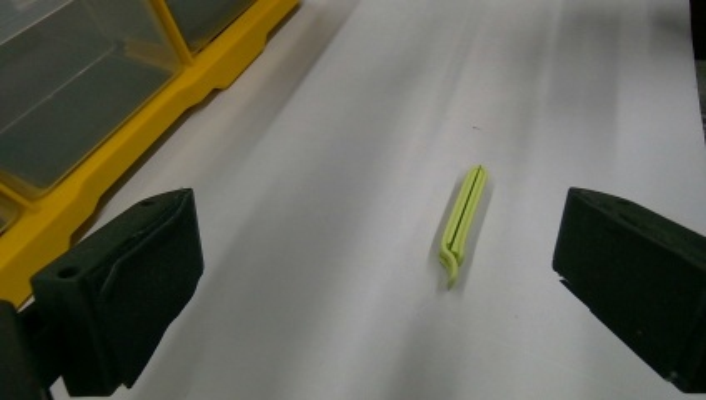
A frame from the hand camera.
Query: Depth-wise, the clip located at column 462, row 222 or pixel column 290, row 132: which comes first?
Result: The clip located at column 462, row 222.
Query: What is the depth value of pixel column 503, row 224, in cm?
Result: 19 cm.
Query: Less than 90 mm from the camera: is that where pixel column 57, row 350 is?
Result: Yep.
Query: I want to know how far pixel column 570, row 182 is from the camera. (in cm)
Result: 20 cm.
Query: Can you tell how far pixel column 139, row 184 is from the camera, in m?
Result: 0.22 m.
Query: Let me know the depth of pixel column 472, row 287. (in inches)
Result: 7 in.
